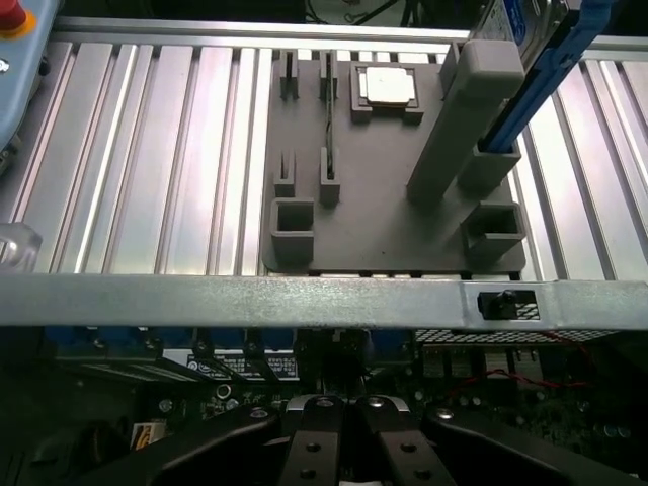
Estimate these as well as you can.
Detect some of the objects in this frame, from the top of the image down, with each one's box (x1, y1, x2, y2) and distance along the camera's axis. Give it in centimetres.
1. blue plastic tool: [484, 0, 616, 153]; 24.2 cm
2. silver square chip: [359, 67, 416, 105]; 36.9 cm
3. green circuit board: [139, 360, 643, 474]; 25.7 cm

